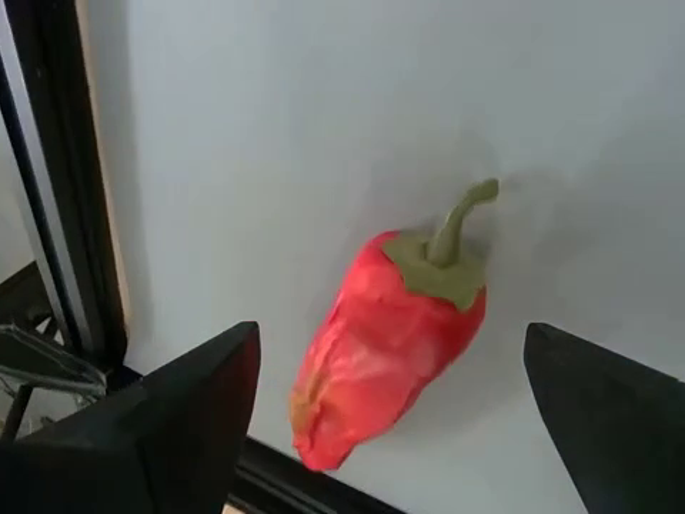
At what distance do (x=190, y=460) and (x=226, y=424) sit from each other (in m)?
0.014

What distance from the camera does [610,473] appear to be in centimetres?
7.6

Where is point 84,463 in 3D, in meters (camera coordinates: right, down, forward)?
(-0.027, 0.022, 0.049)

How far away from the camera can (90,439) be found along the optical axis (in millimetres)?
57

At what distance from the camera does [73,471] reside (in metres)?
0.047

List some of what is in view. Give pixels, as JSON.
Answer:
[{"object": "red chilli pepper", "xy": [391, 336]}]

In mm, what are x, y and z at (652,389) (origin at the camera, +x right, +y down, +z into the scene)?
(49, 21, 70)

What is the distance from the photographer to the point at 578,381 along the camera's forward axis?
0.276 ft

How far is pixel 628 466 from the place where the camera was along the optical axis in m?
0.071

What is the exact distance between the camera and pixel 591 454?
3.18 inches

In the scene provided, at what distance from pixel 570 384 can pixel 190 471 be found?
0.069 m

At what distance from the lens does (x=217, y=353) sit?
8.7 cm

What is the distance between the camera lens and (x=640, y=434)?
0.069 meters
